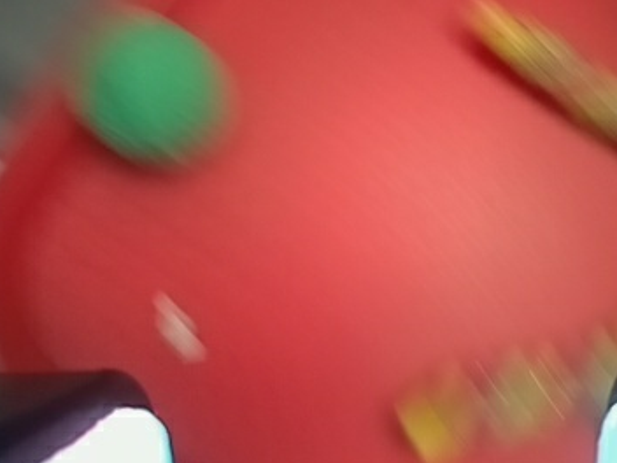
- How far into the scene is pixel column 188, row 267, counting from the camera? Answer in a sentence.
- I'd say 19.4 cm.
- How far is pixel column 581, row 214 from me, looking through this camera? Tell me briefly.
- 19.6 cm, roughly.
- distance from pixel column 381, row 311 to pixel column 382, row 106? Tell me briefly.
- Best guess: 7.0 cm.
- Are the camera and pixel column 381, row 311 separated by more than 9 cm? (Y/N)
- Y
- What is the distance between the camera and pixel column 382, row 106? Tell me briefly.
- Depth: 19.8 cm.
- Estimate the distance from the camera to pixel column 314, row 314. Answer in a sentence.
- It's roughly 19.3 cm from the lens.
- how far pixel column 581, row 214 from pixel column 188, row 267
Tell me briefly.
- Roughly 13.6 cm.
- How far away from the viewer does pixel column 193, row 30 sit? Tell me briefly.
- 19.9 cm.
